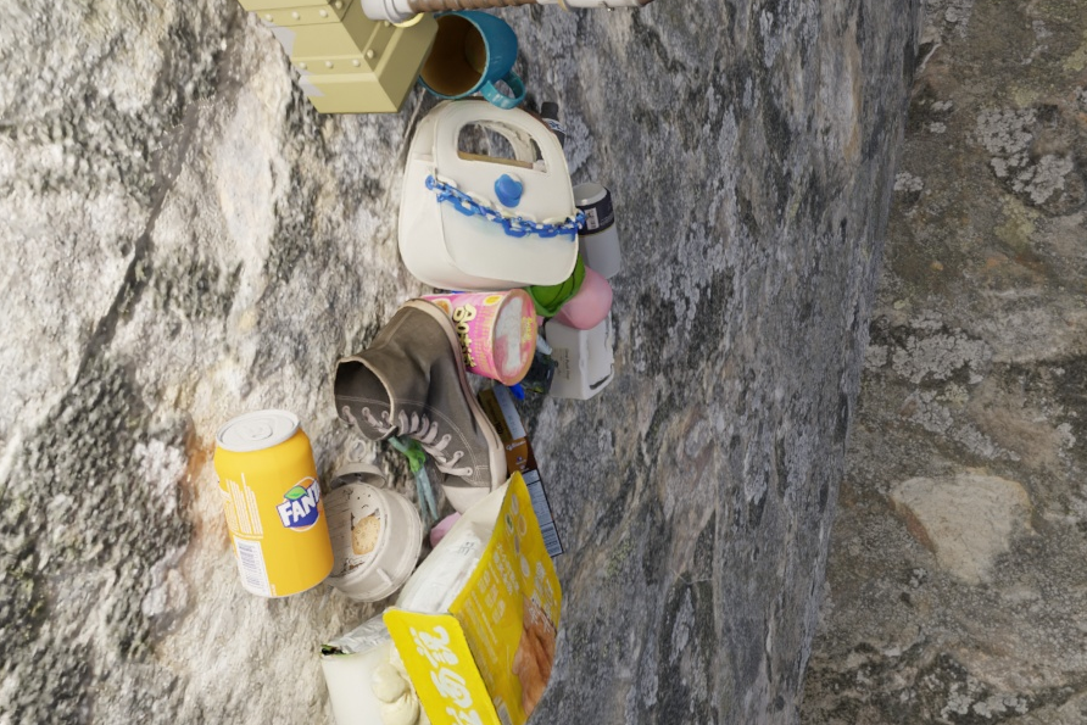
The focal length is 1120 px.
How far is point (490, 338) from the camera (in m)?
1.235
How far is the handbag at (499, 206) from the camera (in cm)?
113.4
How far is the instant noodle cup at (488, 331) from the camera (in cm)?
113.8
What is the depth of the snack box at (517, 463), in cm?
128.3
